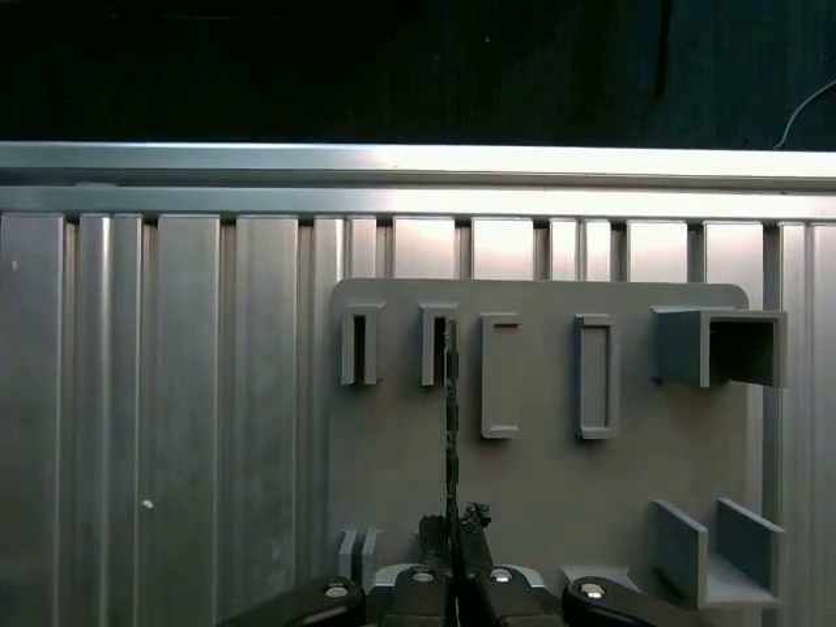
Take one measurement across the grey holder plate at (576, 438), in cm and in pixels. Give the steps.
Physical size ~ 20.6 cm
Edges: (331, 429), (745, 437)
Size in the image = sqrt((745 - 331)**2 + (437 - 429)**2) = 414 px
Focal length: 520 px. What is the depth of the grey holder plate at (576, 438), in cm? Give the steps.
Depth = focal length * physical size / size in the image = 520 * 20.6 / 414 = 25.9 cm
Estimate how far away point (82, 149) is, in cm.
25.5
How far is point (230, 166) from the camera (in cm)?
25.7
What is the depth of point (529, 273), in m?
0.259
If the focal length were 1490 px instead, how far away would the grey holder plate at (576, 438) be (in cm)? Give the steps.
Depth = focal length * physical size / size in the image = 1490 * 20.6 / 414 = 74.1 cm
